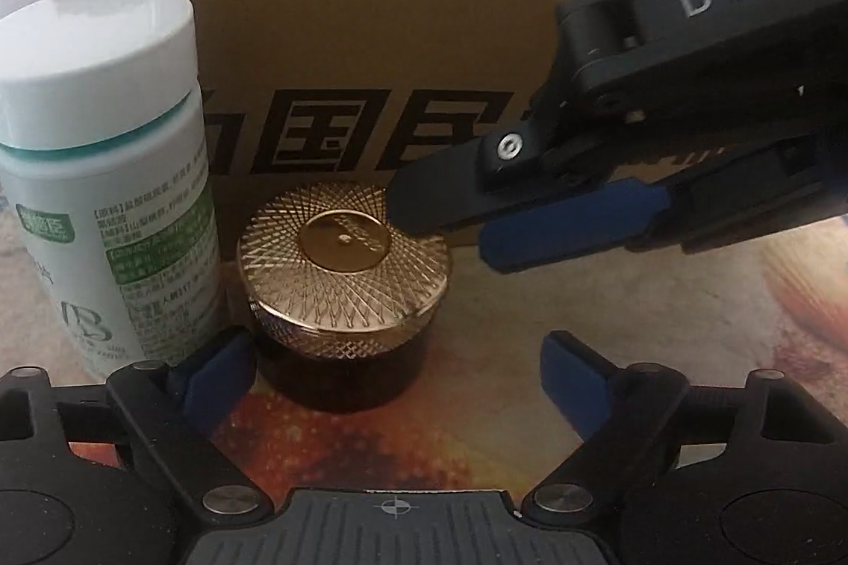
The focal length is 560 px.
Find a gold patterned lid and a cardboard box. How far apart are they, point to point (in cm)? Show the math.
Gold patterned lid: pixel (336, 281), depth ≈ 13.1 cm
Cardboard box: pixel (348, 52), depth ≈ 14.6 cm
Difference across the image ≈ 5.9 cm
Depth difference = 14.6 - 13.1 = 1.5 cm
Total distance = sqrt(difference across the image^2 + depth difference^2) = sqrt(5.9^2 + 1.5^2) = 6.1 cm
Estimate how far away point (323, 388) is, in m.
0.15
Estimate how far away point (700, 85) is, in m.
0.07
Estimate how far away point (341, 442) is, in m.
0.15
